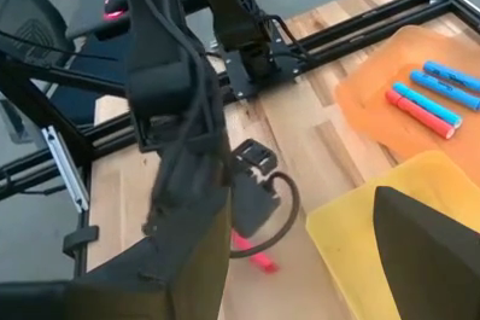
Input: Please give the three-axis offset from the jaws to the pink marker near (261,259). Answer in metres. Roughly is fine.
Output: Shift 0.02m left, 0.27m down and 0.33m forward.
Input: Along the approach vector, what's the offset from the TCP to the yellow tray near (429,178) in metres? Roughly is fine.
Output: Looks like 0.35m.
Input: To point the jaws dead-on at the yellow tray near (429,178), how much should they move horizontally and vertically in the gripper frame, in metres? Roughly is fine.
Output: It's 0.19m right and 0.17m down in the gripper's frame.
